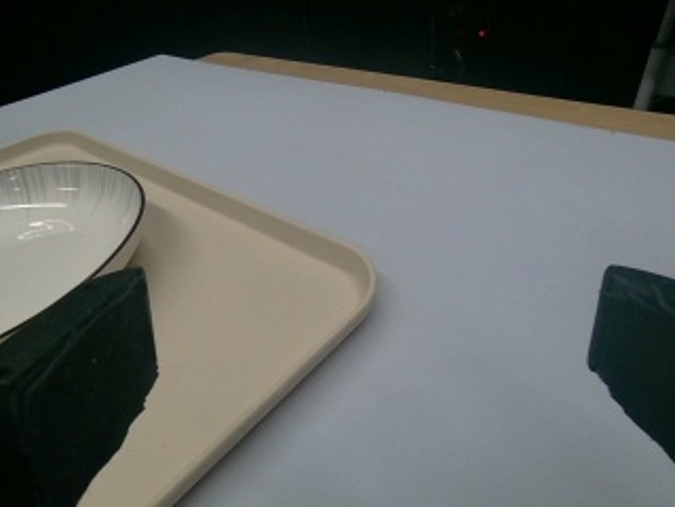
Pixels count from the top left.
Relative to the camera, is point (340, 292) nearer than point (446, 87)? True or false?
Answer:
True.
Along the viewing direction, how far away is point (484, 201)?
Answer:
Somewhere near 27.8 cm.
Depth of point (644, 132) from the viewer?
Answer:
Estimated at 35.7 cm.
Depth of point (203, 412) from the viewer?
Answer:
17.3 cm from the camera.
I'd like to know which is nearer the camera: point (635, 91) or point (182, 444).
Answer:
Point (182, 444), it seems.
